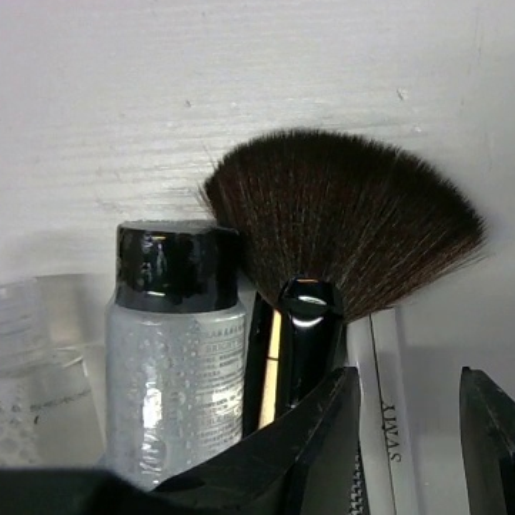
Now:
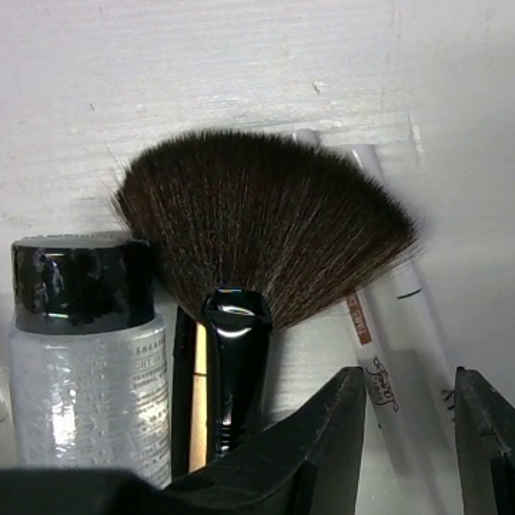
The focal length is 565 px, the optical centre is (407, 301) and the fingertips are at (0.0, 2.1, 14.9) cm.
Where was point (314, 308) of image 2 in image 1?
[383, 301]
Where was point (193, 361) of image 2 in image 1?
[267, 346]
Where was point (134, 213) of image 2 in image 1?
[226, 203]
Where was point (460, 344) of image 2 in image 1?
out of view
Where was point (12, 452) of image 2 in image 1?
[92, 424]
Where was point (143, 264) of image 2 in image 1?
[233, 251]
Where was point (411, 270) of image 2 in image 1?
[479, 270]
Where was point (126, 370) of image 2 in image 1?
[213, 349]
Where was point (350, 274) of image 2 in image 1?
[418, 270]
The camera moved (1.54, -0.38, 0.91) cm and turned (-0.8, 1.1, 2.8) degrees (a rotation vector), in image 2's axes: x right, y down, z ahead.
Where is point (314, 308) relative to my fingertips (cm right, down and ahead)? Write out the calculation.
Match in image 1: (383, 301)
Lens distortion: small
With the camera's turn undone = (383, 301) rotated by (0.8, -1.1, -2.8) degrees = (372, 295)
Shift in x = 372 − 314 = 58 px
Pixels from centre = 372 − 407 = -35 px
Depth = (focal length × move right − pixels from centre × move ahead) ÷ shift = (565 × 1.54 − (-35) × 0.91) ÷ 58 = (870.1 − (-31.85)) ÷ 58 = 901.95 ÷ 58 = 15.6 cm
Right of the camera = (x − centre x) × depth ÷ focal length = (314 − 407) × 15.6 ÷ 565 = -2.6 cm
Down from the camera = (y − centre y) × depth ÷ focal length = (308 − 301) × 15.6 ÷ 565 = 0.2 cm
Offset = (right, down, depth) − fingertips = (-2.6, 0.2, 15.6) − (0.0, 2.1, 14.9) = (-2.6, -1.9, 0.7) cm
If I closed now, would that point be between the fingertips? no
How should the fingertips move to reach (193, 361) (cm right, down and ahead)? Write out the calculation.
Match in image 1: (267, 346)
Lens distortion: small
With the camera's turn undone = (267, 346) rotated by (0.8, -1.1, -2.8) degrees = (258, 345)
Shift in x = 258 − 193 = 65 px
Pixels from centre = 258 − 407 = -149 px
Depth = (focal length × move right − pixels from centre × move ahead) ÷ shift = (565 × 1.54 − (-149) × 0.91) ÷ 65 = (870.1 − (-135.59)) ÷ 65 = 1005.69 ÷ 65 = 15.5 cm
Right of the camera = (x − centre x) × depth ÷ focal length = (193 − 407) × 15.5 ÷ 565 = -5.9 cm
Down from the camera = (y − centre y) × depth ÷ focal length = (361 − 301) × 15.5 ÷ 565 = 1.6 cm
Offset = (right, down, depth) − fingertips = (-5.9, 1.6, 15.5) − (0.0, 2.1, 14.9) = (-5.9, -0.5, 0.6) cm
If I closed now, would that point be between the fingertips? no
